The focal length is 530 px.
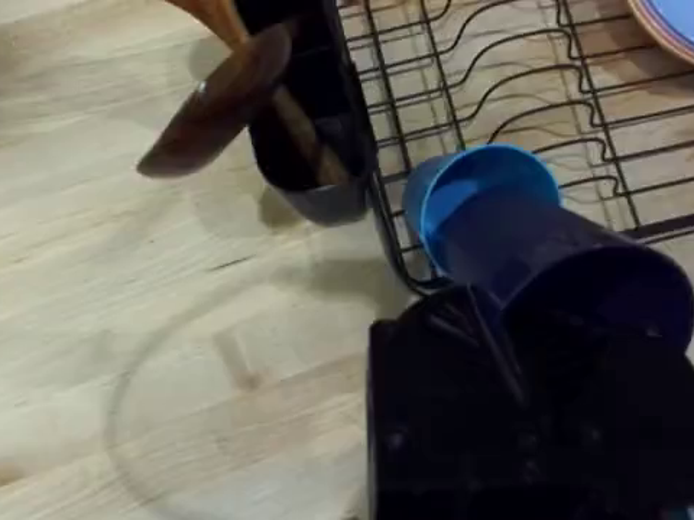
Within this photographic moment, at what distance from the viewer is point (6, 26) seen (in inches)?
15.84

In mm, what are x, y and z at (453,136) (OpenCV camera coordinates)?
(81, -94, 400)

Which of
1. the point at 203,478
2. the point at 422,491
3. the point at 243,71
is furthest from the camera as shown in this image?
the point at 203,478

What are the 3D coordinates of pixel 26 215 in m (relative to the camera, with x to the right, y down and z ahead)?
(-0.228, -0.031, 0.380)

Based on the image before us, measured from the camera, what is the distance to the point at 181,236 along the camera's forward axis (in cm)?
38.2

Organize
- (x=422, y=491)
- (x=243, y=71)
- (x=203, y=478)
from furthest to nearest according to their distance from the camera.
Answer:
(x=203, y=478) → (x=243, y=71) → (x=422, y=491)

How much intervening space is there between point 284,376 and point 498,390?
257mm

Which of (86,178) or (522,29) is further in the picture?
(522,29)

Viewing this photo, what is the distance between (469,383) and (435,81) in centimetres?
32.3

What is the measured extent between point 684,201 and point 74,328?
459 millimetres

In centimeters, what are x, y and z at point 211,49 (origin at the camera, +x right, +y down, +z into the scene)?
(-10.3, -16.0, 40.5)

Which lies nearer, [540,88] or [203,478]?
[203,478]

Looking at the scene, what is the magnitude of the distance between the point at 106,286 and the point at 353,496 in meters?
0.225

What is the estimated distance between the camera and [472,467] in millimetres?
105

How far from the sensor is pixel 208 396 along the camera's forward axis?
0.365 meters

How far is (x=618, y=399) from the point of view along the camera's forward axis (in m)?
0.127

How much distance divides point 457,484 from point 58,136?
39.3cm

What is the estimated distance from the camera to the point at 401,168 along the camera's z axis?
0.393 metres

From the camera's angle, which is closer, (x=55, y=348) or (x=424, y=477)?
(x=424, y=477)

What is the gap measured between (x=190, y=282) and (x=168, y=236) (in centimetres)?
3.7

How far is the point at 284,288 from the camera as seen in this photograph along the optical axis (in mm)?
379

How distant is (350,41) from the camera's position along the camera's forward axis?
408mm

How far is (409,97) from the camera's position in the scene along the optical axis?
0.403m
